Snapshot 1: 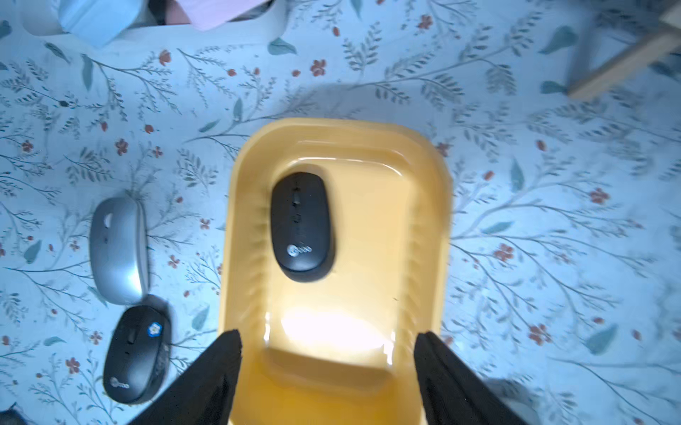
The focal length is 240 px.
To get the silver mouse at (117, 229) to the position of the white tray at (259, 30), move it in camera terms 15.7 cm to the right, 18.1 cm up and 2.2 cm back.
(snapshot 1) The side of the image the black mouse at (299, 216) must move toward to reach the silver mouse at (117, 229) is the left.
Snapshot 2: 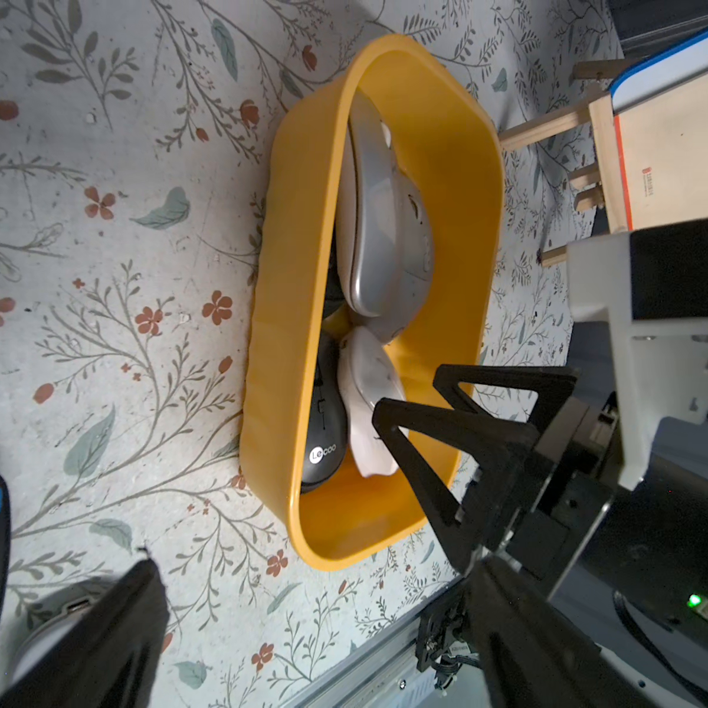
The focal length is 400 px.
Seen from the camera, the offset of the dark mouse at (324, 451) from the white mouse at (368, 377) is 2.6 cm to the left, 3.8 cm down and 1.1 cm back.
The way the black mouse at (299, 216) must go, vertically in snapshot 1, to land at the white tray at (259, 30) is up.
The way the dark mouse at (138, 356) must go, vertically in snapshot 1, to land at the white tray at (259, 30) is up.
